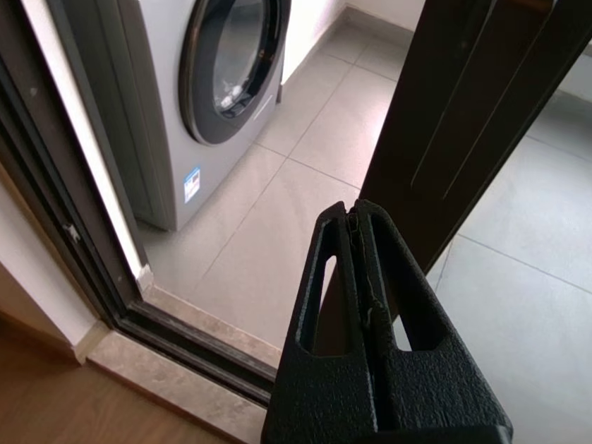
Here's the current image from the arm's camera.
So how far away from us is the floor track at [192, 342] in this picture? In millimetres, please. 1136
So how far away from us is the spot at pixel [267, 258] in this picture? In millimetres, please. 1319
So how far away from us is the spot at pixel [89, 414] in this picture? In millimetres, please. 1027
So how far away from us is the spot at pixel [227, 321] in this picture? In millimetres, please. 1209
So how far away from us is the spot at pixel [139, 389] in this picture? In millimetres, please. 1061
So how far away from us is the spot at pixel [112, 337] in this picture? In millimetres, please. 1114
